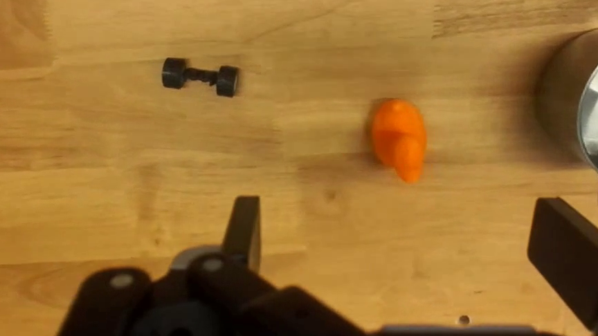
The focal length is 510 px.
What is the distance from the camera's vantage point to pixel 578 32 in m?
0.343

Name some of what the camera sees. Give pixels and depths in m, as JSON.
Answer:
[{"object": "small black dumbbell", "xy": [201, 75], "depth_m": 0.351}, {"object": "shiny round silver metal pot", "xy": [566, 96], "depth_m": 0.314}, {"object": "small orange rubber duck", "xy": [396, 134], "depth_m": 0.334}, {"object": "brown wooden table", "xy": [64, 214], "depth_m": 0.402}]

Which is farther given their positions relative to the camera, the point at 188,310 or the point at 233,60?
the point at 233,60

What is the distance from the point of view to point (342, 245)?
15.65 inches

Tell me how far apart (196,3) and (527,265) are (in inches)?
12.43

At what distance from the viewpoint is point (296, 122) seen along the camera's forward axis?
37.0 cm

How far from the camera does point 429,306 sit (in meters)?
0.410

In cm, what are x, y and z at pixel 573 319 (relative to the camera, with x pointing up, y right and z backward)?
(-12.2, 22.0, -41.0)

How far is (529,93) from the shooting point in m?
0.356

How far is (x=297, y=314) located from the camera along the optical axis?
0.298 feet

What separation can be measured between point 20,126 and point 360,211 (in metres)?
0.264

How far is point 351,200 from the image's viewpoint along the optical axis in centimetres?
38.6

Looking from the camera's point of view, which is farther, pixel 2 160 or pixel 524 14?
pixel 2 160

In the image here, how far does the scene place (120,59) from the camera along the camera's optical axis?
36.3 centimetres

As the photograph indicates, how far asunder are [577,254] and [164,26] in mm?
303

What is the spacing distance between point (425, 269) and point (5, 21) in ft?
1.183

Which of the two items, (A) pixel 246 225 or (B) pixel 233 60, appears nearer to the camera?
(A) pixel 246 225

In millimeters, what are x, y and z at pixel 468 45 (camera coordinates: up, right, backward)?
(84, 117, -348)
